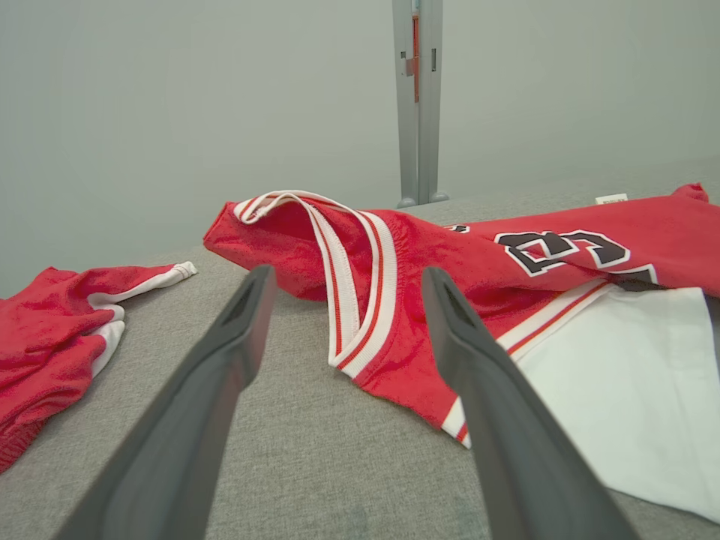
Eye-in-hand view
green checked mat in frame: no
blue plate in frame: no
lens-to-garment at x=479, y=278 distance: 0.24 m
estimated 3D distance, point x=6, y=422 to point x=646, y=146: 1.05 m
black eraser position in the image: not visible
